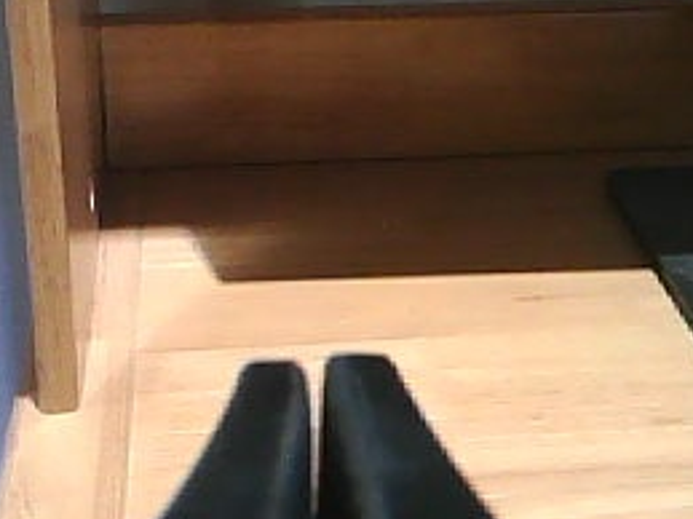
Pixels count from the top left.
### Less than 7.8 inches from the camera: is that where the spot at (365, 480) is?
yes

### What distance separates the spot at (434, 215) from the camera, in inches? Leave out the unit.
25.5

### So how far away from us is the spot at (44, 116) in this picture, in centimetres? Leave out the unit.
44.0

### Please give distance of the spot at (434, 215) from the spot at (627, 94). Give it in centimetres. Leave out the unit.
13.5

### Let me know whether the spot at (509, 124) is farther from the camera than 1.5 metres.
no

